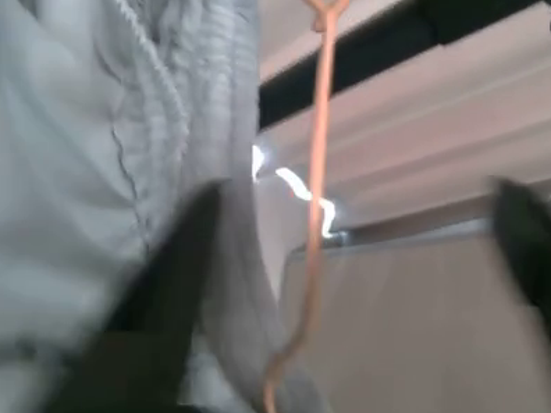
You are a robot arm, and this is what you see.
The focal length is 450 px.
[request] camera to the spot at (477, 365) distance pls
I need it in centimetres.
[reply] Estimated at 105.3 cm.
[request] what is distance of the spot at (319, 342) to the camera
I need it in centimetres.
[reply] Somewhere near 143.5 cm.
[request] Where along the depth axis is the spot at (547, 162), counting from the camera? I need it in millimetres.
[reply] Approximately 1157 mm.
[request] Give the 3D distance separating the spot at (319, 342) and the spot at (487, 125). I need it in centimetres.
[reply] 82.9 cm
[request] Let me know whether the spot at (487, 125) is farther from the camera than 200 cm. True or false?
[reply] false
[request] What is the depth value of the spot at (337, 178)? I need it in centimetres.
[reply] It's 150.6 cm away.
